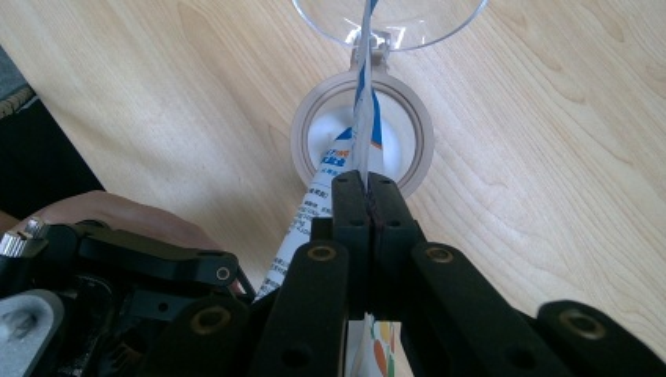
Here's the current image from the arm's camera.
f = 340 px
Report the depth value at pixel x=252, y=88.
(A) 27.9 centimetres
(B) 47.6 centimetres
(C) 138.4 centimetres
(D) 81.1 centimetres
(A) 27.9 centimetres

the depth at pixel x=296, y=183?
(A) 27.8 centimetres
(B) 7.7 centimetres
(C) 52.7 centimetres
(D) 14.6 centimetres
(A) 27.8 centimetres

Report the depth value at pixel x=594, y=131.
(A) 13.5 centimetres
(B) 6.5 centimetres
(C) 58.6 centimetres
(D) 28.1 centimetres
(D) 28.1 centimetres

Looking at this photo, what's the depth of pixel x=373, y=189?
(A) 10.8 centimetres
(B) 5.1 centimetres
(A) 10.8 centimetres

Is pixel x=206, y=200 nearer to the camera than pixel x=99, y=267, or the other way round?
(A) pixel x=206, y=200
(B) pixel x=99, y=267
(B) pixel x=99, y=267

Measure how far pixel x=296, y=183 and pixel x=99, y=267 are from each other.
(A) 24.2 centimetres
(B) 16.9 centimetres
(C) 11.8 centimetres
(B) 16.9 centimetres

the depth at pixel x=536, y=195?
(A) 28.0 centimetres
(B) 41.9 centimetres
(A) 28.0 centimetres

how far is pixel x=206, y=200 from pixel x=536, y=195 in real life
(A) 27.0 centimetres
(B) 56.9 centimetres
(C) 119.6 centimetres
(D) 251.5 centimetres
(A) 27.0 centimetres

